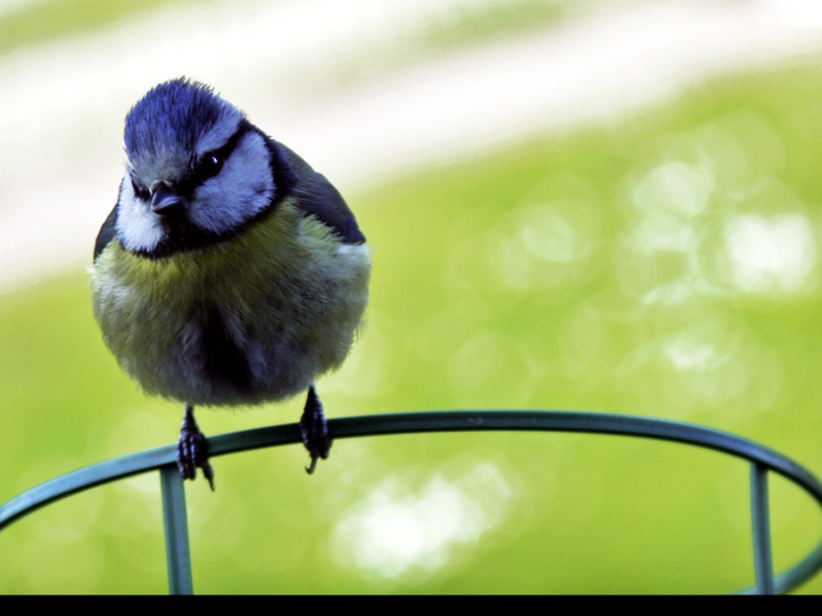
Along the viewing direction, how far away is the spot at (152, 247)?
27 centimetres
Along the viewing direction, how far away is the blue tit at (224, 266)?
27 centimetres
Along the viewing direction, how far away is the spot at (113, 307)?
28 centimetres
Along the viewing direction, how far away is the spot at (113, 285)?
28 centimetres
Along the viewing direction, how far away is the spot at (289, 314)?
27 centimetres
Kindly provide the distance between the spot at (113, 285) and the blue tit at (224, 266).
3 centimetres
